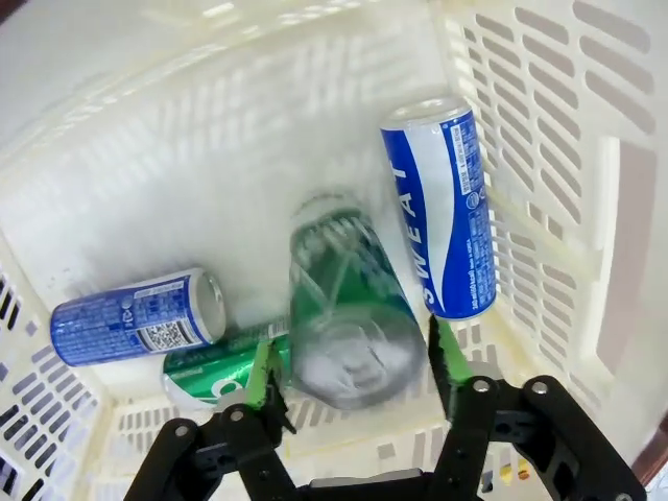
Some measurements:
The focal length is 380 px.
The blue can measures 5.0cm across.
